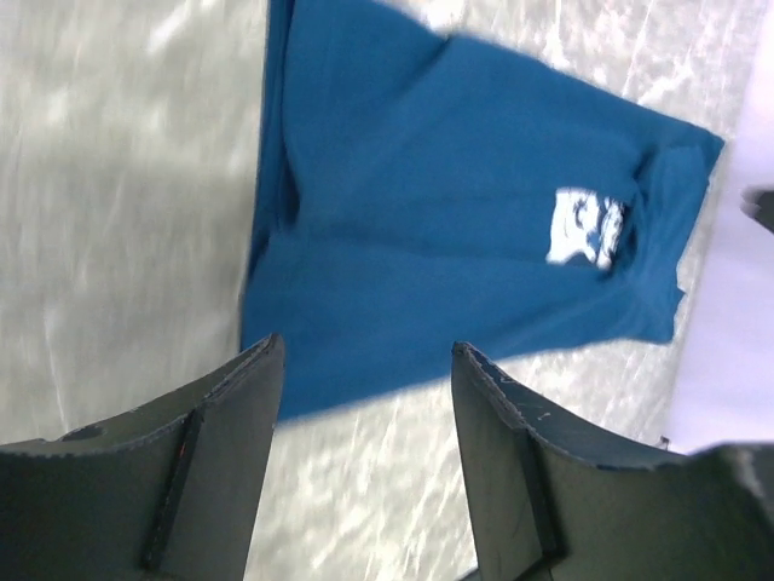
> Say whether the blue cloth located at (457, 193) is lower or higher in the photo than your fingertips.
Higher
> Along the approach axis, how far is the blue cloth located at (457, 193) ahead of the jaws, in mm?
156 millimetres
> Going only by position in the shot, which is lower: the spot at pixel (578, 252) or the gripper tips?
The gripper tips
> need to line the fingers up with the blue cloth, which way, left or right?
Right
